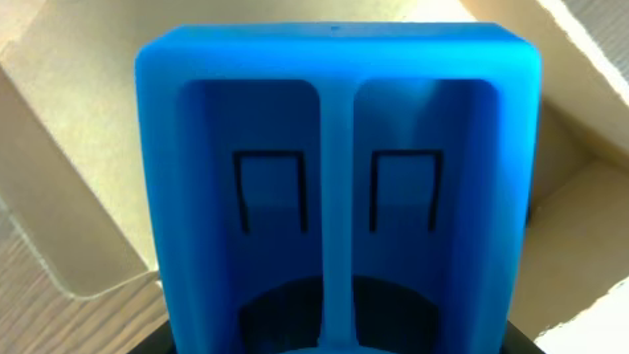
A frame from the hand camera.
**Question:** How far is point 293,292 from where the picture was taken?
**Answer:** 8.2 cm.

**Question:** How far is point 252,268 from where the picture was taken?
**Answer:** 8.1 cm.

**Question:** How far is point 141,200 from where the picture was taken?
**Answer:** 19.5 cm.

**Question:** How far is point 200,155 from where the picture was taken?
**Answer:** 6.8 cm.

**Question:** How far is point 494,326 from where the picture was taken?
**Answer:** 6.7 cm.

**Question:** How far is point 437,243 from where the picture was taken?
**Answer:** 7.7 cm.

